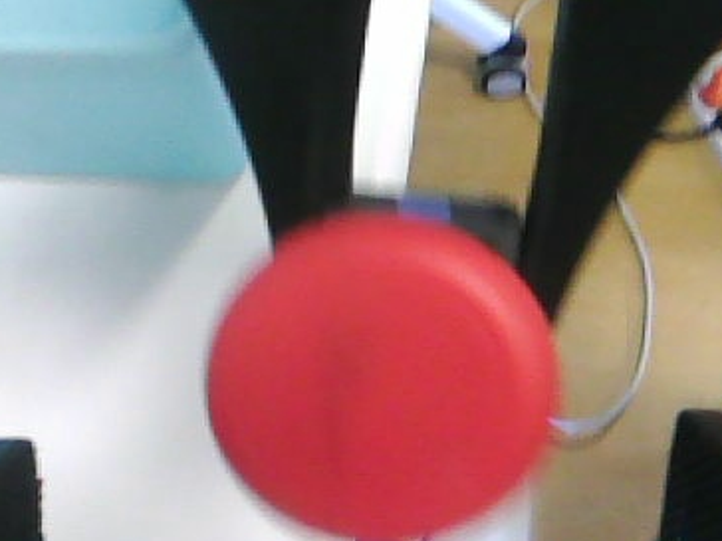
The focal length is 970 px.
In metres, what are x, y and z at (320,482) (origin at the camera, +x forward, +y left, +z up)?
(0.107, 0.004, -0.023)

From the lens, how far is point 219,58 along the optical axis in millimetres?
144

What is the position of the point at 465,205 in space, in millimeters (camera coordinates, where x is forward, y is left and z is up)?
(152, -16, 10)

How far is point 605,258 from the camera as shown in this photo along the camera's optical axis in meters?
1.17

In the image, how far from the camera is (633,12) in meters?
0.12

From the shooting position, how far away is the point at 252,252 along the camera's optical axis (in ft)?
1.26

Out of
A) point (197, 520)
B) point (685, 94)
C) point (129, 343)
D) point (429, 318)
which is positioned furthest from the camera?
point (129, 343)

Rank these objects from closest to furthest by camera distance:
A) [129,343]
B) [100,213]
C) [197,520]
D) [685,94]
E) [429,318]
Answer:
[429,318]
[685,94]
[197,520]
[129,343]
[100,213]

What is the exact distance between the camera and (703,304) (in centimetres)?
112.3

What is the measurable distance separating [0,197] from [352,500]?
0.34m

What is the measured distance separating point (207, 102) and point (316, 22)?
8.45 inches

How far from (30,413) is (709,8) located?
0.31 metres

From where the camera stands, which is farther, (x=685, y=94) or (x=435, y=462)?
(x=685, y=94)

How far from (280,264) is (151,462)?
266 millimetres

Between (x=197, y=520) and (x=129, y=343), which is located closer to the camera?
(x=197, y=520)

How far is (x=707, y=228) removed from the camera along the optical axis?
3.808ft

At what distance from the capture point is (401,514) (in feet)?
0.35

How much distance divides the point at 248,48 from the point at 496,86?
113.6cm

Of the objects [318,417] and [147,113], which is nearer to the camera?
[318,417]

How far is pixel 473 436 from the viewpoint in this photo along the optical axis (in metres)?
0.10

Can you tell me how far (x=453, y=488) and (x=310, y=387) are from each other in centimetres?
1.9

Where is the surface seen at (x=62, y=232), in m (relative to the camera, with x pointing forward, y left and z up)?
(0.400, 0.122, 0.016)

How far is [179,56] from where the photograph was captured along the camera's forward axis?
1.017ft
